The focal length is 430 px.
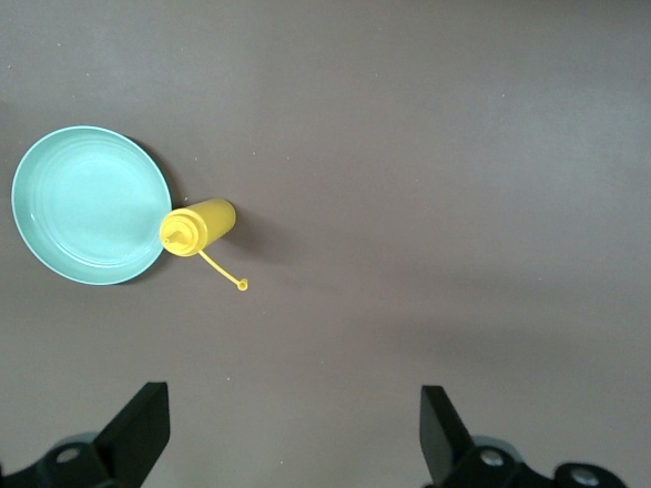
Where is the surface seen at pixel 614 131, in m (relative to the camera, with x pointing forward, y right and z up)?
(0.530, 0.362, 0.141)

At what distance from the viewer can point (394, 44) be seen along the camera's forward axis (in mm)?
510

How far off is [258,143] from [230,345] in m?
0.275

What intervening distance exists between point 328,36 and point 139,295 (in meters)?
0.414

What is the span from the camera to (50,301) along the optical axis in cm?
58.1

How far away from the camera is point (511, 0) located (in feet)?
1.642

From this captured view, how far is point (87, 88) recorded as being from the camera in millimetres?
524

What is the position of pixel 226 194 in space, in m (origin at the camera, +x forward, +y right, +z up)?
(0.549, -0.126, 0.063)

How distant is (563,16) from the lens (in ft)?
1.652

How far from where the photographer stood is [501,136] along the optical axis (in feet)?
1.744

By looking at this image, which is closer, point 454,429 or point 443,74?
point 454,429

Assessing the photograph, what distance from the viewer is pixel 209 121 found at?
0.530 m

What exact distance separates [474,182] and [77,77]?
1.676ft

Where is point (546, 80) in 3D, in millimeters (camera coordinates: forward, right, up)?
(518, 270, 201)

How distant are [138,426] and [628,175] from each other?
621 mm

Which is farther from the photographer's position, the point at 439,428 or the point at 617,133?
the point at 617,133

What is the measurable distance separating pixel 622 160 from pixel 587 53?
140mm

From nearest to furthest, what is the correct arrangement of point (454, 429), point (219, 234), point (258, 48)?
point (454, 429)
point (219, 234)
point (258, 48)

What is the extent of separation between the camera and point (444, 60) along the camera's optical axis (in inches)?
20.22

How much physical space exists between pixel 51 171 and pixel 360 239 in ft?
1.311

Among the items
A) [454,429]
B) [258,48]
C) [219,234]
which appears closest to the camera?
[454,429]

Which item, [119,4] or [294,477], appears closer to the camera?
[119,4]

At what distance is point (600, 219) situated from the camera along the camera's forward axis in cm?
55.1
